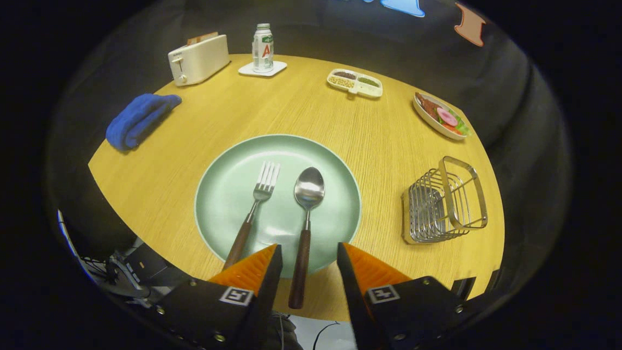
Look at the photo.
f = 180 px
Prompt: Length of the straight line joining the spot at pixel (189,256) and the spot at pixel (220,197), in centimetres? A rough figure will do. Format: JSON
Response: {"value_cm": 11}

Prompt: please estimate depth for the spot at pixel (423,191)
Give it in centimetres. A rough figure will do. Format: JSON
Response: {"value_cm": 22}

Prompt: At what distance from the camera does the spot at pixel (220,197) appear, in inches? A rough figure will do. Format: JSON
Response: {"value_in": 8}

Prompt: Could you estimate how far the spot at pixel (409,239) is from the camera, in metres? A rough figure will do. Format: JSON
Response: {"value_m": 0.20}

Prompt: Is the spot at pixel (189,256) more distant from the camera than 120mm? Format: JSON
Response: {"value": true}

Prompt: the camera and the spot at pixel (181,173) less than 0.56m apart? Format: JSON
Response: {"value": true}

